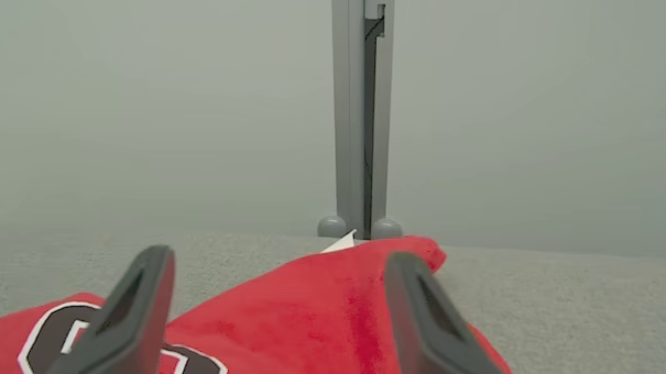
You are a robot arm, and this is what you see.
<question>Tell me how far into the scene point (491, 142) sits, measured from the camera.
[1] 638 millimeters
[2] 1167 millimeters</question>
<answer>[1] 638 millimeters</answer>
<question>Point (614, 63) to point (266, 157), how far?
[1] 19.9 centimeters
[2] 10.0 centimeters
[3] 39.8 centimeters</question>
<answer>[3] 39.8 centimeters</answer>
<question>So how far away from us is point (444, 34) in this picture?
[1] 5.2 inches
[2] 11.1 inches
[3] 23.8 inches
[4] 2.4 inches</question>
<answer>[3] 23.8 inches</answer>
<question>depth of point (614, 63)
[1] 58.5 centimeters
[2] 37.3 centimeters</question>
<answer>[1] 58.5 centimeters</answer>
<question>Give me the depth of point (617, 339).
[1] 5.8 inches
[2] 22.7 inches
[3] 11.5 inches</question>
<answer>[3] 11.5 inches</answer>
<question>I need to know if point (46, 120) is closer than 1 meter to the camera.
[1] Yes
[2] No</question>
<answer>[1] Yes</answer>
